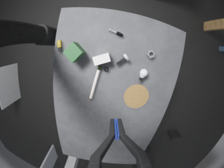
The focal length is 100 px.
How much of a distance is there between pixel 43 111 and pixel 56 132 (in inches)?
19.58

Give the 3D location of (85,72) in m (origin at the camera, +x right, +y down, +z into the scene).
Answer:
(-0.099, -0.042, 0.376)

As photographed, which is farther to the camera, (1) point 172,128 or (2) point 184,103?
(1) point 172,128

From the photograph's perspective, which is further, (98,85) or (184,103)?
(184,103)

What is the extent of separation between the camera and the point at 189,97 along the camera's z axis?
1.385 meters

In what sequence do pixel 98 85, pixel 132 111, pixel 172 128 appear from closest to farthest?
1. pixel 98 85
2. pixel 132 111
3. pixel 172 128

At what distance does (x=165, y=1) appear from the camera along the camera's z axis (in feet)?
3.152

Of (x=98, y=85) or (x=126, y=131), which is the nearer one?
(x=98, y=85)

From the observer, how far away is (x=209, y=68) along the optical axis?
122.5 cm

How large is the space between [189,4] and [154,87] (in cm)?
168.3

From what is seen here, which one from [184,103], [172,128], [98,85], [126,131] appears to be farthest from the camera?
[172,128]

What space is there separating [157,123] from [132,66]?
1.019 feet

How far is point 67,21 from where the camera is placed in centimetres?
31.5

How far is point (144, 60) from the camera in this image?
1.187 feet

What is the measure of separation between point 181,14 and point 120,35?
1431mm

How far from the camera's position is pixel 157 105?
418mm

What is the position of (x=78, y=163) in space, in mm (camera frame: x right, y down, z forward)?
(-815, 1960, 1952)

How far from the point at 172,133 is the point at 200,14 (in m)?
2.092

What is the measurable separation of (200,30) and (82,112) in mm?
1914

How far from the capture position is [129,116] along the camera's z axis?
43.5cm

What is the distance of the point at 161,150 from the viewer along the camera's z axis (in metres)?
1.783

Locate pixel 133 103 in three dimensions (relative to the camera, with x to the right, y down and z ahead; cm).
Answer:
(8.6, 7.9, 41.0)

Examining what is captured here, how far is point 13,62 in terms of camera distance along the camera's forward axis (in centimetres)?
120.5
